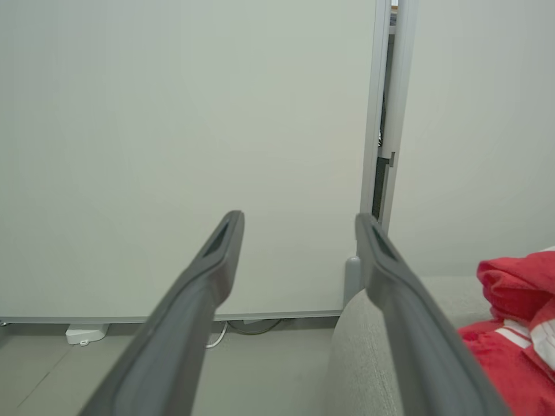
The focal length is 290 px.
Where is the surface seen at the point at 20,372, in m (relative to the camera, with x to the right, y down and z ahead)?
(-0.616, 0.396, 0.693)

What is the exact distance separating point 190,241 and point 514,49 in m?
0.804

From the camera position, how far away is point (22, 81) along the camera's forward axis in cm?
56.8

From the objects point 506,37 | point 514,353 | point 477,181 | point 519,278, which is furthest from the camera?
point 477,181

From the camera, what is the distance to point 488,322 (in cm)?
23.7

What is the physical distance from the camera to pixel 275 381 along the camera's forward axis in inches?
25.61

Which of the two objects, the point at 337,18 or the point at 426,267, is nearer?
the point at 337,18

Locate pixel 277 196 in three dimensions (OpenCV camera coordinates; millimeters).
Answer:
(0, -25, 640)

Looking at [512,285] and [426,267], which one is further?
[426,267]

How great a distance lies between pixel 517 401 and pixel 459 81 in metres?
0.577

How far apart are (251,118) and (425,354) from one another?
1.884 ft

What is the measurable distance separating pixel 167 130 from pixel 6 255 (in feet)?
1.692

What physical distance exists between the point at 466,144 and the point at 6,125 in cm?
96.7

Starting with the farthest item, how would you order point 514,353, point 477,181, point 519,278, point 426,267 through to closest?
point 426,267 → point 477,181 → point 519,278 → point 514,353

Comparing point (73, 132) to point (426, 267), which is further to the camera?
point (426, 267)

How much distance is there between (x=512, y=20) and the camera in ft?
1.615

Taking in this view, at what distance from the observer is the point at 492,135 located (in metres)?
0.573

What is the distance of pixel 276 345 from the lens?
2.461 feet

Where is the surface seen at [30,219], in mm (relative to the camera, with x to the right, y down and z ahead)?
(-558, 27, 669)

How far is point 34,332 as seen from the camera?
0.818 metres

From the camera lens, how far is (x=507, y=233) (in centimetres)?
65.6

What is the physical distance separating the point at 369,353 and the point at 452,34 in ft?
1.928

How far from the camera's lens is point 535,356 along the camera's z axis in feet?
0.580
